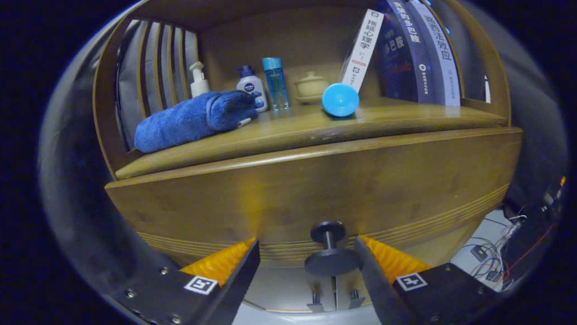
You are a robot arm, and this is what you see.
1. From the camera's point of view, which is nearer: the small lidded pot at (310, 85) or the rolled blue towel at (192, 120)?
The rolled blue towel.
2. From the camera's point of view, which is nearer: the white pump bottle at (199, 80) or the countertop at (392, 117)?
The countertop.
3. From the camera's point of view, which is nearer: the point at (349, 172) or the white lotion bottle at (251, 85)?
The point at (349, 172).
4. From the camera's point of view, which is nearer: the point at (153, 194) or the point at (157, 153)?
The point at (153, 194).
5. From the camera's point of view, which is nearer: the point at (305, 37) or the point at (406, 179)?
The point at (406, 179).
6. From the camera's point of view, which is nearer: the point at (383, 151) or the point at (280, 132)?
The point at (383, 151).
